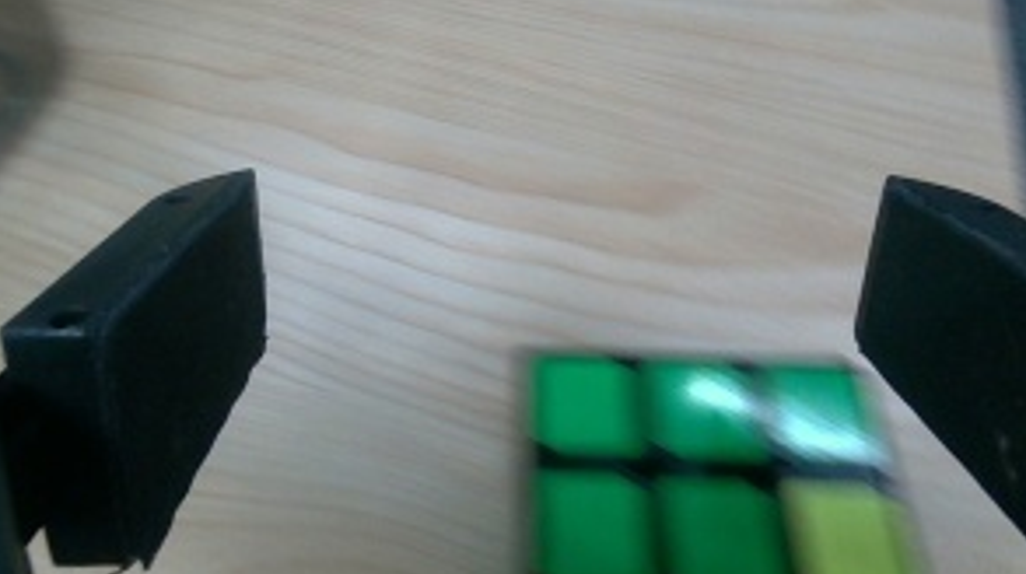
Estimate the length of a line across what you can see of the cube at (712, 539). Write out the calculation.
Real size: about 1.7 cm
Edge pixels: (663, 539), (782, 539)
Apparent size = 782 - 663 = 119 px
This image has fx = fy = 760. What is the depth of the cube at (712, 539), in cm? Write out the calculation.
Distance = focal length * real size / apparent size = 760 * 1.7 / 119 = 10.9 cm
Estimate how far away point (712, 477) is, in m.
0.112
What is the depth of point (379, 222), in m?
0.204
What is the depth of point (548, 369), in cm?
12.2
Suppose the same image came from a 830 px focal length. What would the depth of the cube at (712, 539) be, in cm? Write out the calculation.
Distance = focal length * real size / apparent size = 830 * 1.7 / 119 = 11.9 cm
